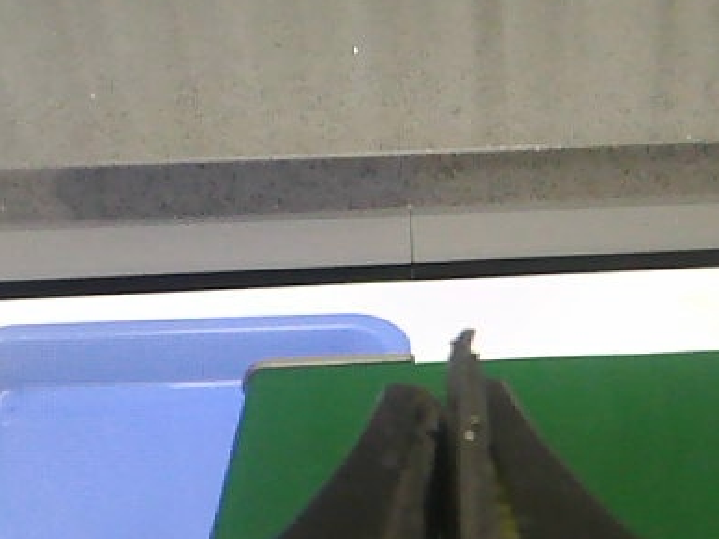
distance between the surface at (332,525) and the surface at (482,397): 30 millimetres
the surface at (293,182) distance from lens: 577 millimetres
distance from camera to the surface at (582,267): 610 millimetres
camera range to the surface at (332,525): 83 millimetres
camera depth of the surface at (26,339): 533 millimetres
